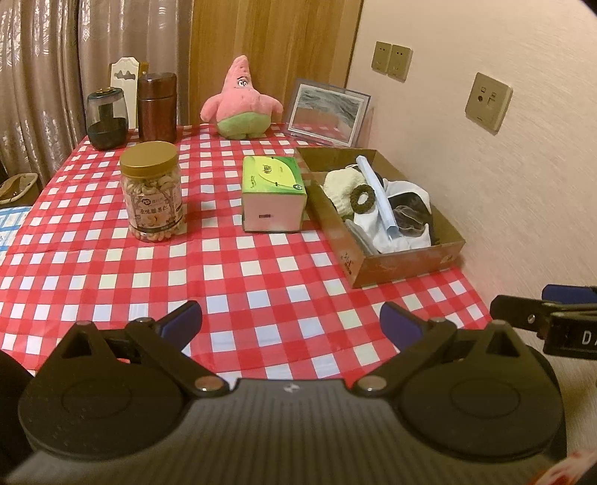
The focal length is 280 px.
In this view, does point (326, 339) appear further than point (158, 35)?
No

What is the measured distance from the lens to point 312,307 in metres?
0.366

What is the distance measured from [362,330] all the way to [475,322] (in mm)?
208

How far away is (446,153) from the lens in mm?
479

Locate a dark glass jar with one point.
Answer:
(106,119)

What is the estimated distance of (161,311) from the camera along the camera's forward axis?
328 mm

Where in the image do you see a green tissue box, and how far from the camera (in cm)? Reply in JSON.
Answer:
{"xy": [272, 194], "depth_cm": 41.8}

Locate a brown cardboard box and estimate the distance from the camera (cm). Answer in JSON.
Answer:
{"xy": [403, 263], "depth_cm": 39.4}

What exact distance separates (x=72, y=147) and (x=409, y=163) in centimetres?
195.1

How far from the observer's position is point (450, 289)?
1.367 ft

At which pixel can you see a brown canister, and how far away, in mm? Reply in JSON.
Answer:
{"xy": [157, 108], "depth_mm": 611}

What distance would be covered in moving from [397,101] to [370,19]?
32.4 centimetres

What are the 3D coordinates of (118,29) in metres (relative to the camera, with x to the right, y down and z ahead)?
(-0.991, -1.184, 1.018)

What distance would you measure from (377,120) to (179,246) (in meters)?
0.610

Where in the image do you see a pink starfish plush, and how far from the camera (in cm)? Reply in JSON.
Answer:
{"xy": [241, 101], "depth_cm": 66.9}

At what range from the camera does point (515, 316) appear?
0.128m

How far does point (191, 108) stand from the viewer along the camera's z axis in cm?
77.0

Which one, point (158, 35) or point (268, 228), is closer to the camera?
point (268, 228)

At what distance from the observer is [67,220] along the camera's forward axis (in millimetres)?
415

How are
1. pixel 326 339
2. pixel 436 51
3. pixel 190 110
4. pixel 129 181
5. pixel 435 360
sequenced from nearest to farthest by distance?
1. pixel 435 360
2. pixel 326 339
3. pixel 129 181
4. pixel 436 51
5. pixel 190 110

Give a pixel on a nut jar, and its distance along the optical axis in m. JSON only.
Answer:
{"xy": [153, 192], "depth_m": 0.368}

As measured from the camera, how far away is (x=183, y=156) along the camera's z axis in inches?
25.34

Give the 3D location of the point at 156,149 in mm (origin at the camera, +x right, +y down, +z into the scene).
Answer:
(-210, -136, 383)
